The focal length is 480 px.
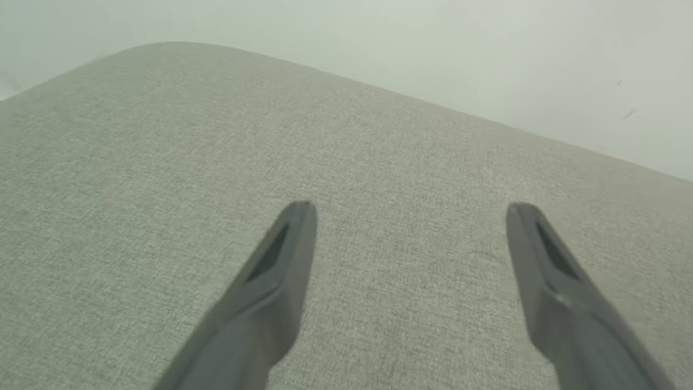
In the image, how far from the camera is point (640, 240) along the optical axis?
0.316 meters

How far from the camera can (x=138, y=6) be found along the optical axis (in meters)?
0.705

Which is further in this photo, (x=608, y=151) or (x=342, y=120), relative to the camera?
(x=608, y=151)

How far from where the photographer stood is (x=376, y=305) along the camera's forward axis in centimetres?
24.0

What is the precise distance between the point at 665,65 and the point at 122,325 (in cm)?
66.5

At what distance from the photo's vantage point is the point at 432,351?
0.732 ft

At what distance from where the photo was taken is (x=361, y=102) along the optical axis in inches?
17.49

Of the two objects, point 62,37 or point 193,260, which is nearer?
point 193,260

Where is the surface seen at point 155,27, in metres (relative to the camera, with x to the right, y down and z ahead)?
(-0.277, -0.245, 0.715)

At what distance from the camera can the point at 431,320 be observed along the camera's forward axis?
9.33 inches

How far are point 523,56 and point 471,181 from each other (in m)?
0.351

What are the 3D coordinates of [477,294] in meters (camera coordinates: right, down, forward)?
(0.072, 0.055, 0.253)

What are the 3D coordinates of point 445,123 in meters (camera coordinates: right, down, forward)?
(0.092, -0.067, 0.433)

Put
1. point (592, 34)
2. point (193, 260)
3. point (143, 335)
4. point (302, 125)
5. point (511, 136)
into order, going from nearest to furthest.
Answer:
point (143, 335)
point (193, 260)
point (302, 125)
point (511, 136)
point (592, 34)

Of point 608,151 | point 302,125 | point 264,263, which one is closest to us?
point 264,263

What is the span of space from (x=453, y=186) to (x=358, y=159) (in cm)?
7.1

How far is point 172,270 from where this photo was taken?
24.4 centimetres

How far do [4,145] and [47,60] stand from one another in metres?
0.566

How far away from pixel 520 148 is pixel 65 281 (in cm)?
35.6

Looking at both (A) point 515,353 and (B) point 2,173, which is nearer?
(A) point 515,353

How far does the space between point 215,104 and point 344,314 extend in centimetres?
22.9

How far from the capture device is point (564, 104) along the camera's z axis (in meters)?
0.628

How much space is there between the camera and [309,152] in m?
0.343
